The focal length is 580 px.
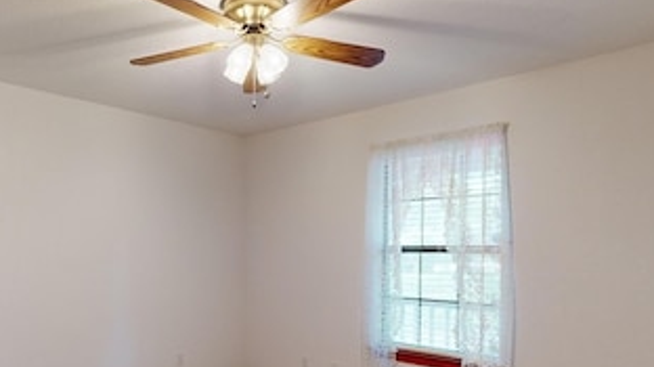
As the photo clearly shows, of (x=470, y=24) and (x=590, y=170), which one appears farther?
(x=590, y=170)

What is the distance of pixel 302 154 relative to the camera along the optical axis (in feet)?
16.2

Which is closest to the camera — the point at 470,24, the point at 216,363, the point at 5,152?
the point at 470,24

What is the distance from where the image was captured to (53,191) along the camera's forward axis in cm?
380

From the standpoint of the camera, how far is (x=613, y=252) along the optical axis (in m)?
3.45

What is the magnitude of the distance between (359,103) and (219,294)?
6.65 feet

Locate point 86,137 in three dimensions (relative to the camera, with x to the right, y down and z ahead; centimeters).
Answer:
(-174, -33, 406)

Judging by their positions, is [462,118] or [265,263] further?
[265,263]

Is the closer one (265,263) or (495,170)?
(495,170)

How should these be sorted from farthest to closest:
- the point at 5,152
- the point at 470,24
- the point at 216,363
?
the point at 216,363 > the point at 5,152 > the point at 470,24

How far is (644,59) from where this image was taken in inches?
135

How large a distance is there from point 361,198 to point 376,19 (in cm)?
186

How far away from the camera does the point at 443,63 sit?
359 cm

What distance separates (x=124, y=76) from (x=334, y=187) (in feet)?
6.15

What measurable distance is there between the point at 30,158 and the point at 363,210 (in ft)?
7.92

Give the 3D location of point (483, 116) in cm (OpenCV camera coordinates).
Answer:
(95, -40, 400)

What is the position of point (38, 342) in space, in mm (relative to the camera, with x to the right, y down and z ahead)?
(-1948, 1072, 3605)

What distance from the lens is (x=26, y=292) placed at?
357 centimetres

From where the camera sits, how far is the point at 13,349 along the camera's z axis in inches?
136

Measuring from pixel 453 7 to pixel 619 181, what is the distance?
4.71 feet

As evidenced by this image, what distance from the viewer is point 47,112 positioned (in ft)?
12.5

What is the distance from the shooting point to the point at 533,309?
145 inches

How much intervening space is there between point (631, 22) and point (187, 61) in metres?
2.18
